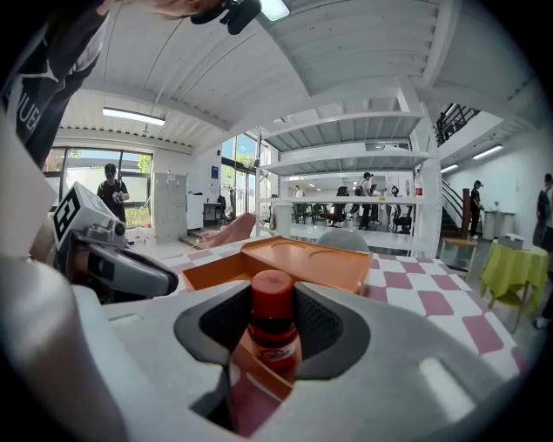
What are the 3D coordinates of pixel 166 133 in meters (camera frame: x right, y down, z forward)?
(-2.811, -2.240, 2.382)

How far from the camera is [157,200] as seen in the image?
101.50 inches

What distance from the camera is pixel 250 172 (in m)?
5.818

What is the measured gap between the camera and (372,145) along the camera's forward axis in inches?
196.57

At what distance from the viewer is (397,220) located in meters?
2.169

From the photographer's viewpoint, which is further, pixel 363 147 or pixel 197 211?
pixel 363 147

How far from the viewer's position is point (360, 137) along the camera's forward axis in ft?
4.409

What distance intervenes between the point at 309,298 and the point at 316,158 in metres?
1.415

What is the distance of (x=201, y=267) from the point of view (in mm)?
218

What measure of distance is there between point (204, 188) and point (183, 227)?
1574 millimetres

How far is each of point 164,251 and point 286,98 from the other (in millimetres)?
3902

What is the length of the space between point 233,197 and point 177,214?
7.933 feet

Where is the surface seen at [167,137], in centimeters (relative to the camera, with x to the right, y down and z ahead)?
(-292.8, -225.7, 254.6)

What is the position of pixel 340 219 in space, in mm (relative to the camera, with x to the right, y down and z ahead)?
(1430, -26, 2799)

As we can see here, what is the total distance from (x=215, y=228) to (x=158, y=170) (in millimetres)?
2433

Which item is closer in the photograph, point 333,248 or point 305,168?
point 333,248

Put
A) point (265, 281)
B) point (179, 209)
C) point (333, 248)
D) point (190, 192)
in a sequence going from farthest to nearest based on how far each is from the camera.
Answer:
point (190, 192)
point (179, 209)
point (333, 248)
point (265, 281)

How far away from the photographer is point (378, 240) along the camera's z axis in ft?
3.778

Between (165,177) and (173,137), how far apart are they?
1174 mm

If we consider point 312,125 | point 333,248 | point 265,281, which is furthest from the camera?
point 312,125

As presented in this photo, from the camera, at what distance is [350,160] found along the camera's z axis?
3.871ft

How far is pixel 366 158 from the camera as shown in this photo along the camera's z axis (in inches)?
42.06

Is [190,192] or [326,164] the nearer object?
[326,164]
